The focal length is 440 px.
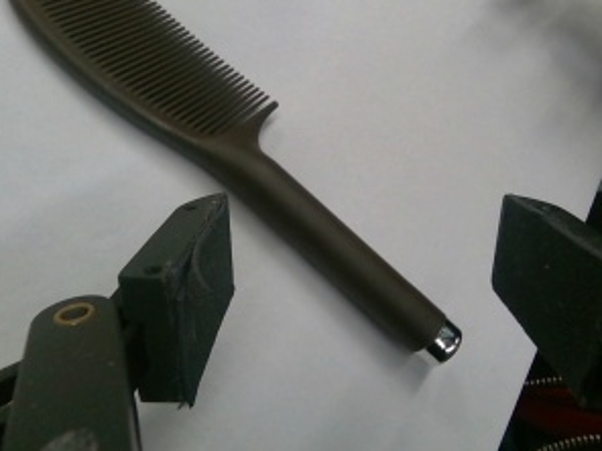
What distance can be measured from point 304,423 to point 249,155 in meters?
0.096

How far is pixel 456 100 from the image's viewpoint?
0.815 feet

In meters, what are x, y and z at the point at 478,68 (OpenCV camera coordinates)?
(0.112, -0.099, 0.270)

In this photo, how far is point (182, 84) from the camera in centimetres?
17.2

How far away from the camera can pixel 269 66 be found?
0.659ft

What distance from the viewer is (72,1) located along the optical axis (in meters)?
0.168

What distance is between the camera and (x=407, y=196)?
0.674 feet

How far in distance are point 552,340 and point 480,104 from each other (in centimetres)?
20.6

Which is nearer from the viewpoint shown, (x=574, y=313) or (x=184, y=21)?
(x=574, y=313)

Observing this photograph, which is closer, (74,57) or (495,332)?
(74,57)

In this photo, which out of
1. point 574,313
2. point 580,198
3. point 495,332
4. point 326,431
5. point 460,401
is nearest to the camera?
point 574,313

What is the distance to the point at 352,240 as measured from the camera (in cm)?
16.4

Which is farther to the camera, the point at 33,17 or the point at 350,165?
the point at 350,165

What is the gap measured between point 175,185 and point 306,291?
61mm

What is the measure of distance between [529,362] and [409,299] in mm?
83

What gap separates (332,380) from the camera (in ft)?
0.518

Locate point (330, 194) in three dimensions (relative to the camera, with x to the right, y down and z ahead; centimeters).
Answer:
(1.3, -1.3, 18.8)

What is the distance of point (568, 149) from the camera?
27.8 cm

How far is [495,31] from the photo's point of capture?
295 millimetres

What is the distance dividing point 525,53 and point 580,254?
27.8 centimetres

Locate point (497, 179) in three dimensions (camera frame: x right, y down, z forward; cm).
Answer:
(10.8, -2.5, 23.7)

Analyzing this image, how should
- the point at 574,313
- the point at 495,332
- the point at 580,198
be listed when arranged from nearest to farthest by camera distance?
the point at 574,313 → the point at 495,332 → the point at 580,198

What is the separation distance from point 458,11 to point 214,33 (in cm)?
17.9
